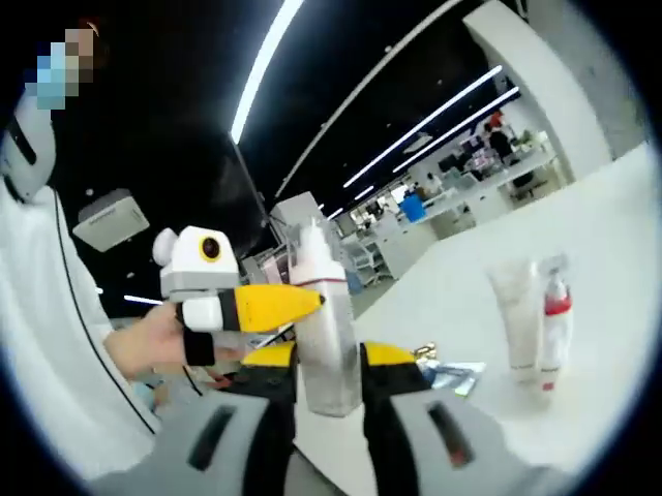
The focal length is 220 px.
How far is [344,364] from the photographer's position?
0.105m

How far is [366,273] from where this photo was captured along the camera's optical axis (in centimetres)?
382.2

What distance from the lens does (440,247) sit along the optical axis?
1.056 m

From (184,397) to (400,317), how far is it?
2.875ft

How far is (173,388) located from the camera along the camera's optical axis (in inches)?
22.70

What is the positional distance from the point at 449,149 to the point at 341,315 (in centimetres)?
582.5

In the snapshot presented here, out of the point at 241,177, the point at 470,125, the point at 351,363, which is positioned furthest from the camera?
the point at 470,125

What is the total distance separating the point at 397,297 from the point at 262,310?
744mm

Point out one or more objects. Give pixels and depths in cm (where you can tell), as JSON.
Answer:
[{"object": "white tube", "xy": [515, 320]}, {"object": "white shirt", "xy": [52, 310]}, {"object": "foil packet", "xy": [446, 373], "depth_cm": 28.6}, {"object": "white cap", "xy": [313, 251], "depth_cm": 12.6}, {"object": "red-collared spray bottle", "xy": [553, 331]}]

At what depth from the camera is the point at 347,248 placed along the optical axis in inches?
159.28

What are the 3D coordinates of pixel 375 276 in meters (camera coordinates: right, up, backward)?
(0.827, -0.520, -3.715)

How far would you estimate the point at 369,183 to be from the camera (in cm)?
574.4

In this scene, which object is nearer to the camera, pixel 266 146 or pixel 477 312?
pixel 477 312

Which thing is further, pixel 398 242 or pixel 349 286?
pixel 349 286

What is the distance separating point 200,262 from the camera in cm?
17.5

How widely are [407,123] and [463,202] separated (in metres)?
2.874

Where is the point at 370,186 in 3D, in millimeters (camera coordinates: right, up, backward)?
(1176, 1687, -5830)

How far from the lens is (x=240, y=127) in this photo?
188.4cm
